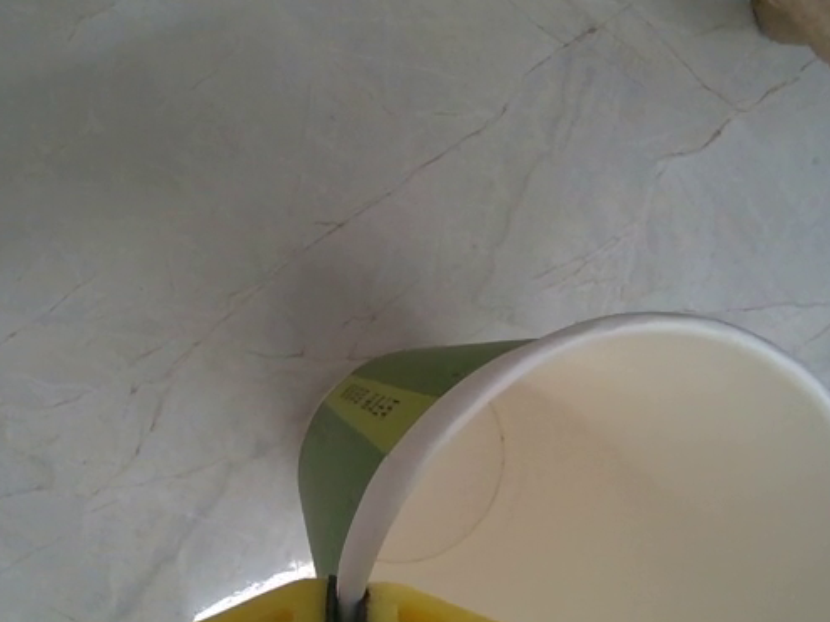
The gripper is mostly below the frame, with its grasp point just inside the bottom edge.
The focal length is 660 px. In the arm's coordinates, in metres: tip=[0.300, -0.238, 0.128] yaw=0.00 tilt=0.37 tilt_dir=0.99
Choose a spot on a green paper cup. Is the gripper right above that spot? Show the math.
Green paper cup: at (641, 490)
Spot straight below the gripper: (269, 433)
Error right in the picture ≈ 0.073 m
Error up in the picture ≈ 0.000 m
Picture right, in the arm's axes = (cos(yaw), sin(yaw)) = (cos(0.00), sin(0.00)) = (1.000, 0.000)
Picture up, in the arm's axes = (-sin(yaw), cos(yaw)) = (0.000, 1.000)
Move = error right × picture right + error up × picture up = 0.073 × (1.000, 0.000) + 0.000 × (0.000, 1.000) = (0.073, 0.000) m
Goal = tip + move = (0.300, -0.238) + (0.073, 0.000) = (0.373, -0.238) m
Distance to move = √(0.073² + 0.000²) = 0.073 m
Lined up (within 0.02 m)? 0.073 ≥ 0.02, so no
